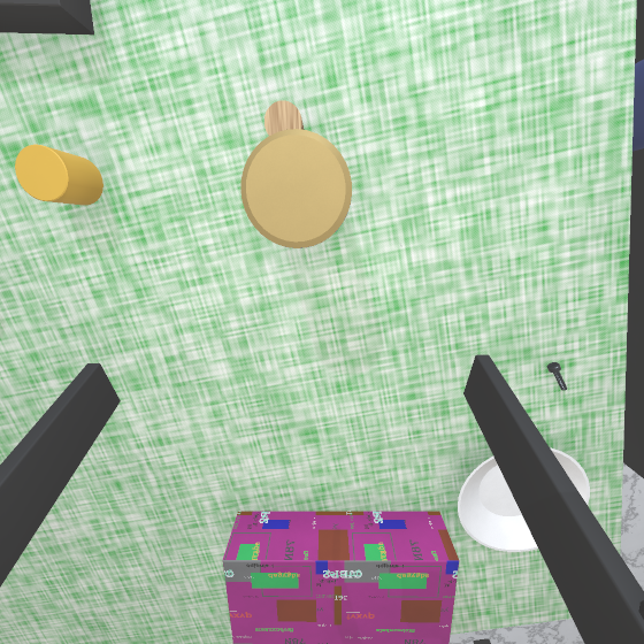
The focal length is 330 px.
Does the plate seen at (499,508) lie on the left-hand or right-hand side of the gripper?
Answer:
Right.
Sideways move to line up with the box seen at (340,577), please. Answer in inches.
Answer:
Right: 1.2in.
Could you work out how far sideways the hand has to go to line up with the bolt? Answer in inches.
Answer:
Right: 10.0in.
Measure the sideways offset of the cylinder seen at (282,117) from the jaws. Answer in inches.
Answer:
Left: 0.8in.
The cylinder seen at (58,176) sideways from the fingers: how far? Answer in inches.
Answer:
Left: 7.9in.
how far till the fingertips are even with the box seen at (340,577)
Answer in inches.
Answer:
About 2.5in.
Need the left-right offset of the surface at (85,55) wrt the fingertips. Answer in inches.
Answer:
Left: 7.4in.
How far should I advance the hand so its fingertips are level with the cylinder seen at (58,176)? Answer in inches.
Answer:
About 8.6in.
